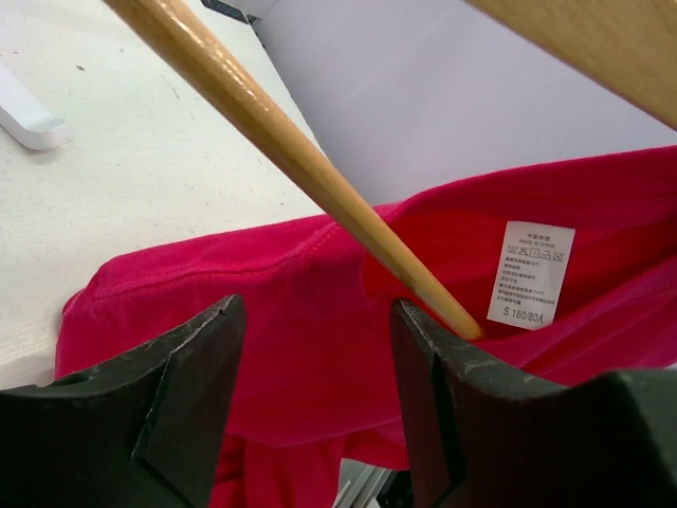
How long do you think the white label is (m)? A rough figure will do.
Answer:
0.04
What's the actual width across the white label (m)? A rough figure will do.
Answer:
0.02
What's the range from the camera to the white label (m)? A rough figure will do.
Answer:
0.16
